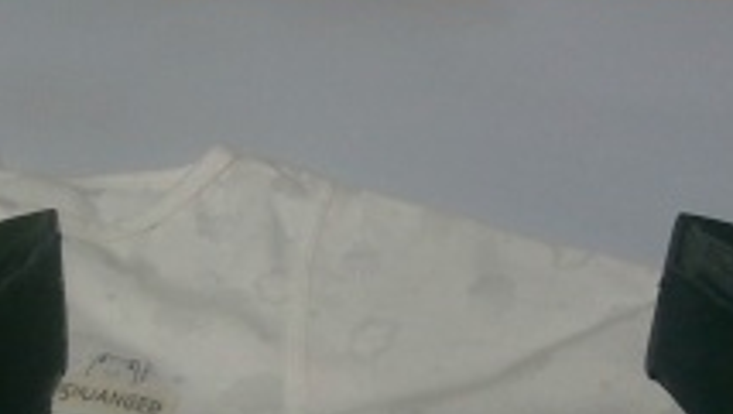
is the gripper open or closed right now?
It's open, with the two jaws well apart.
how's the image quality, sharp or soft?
It's soft and a bit blurry, with dim, flat lighting.
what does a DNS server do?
It translates domain names into IP addresses.
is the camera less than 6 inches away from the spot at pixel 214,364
no
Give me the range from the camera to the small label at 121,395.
8.2 inches
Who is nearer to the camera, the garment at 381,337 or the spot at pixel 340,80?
the garment at 381,337
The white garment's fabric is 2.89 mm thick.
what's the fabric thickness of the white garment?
2.89 mm
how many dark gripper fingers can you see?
There are two, one on each side.
